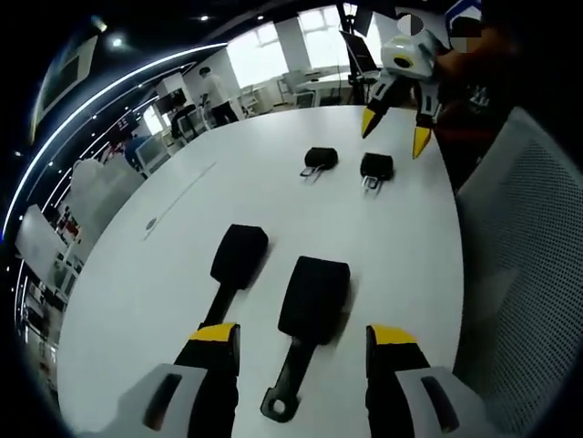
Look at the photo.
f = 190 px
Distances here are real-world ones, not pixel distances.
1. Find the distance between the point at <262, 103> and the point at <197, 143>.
3.773m
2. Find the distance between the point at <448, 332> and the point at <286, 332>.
0.151m
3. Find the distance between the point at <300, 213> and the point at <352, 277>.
0.117m
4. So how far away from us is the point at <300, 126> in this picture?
0.506m
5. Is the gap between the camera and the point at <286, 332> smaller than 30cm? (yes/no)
yes
